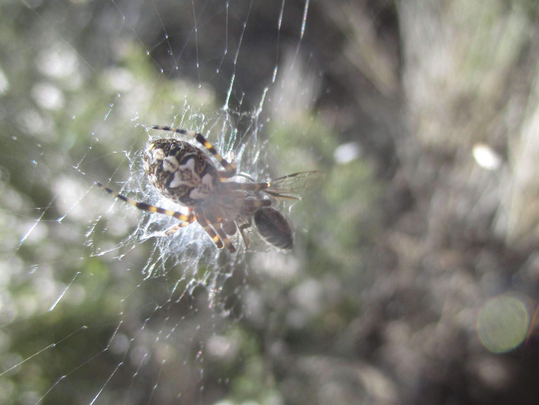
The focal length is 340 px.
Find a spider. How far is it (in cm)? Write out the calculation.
Pixel: (218, 192)
Edges: (97, 182), (291, 227)
Size in pixels = √((291 - 97)² + (227 - 182)²) = 199 px
Physical size ≈ 2.4 cm
Depth = focal length · physical size / size in pixels = 340 · 2.4 / 199 = 4.1 cm
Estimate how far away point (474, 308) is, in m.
0.061
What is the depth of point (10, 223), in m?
0.041
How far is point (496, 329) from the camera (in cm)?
5.8
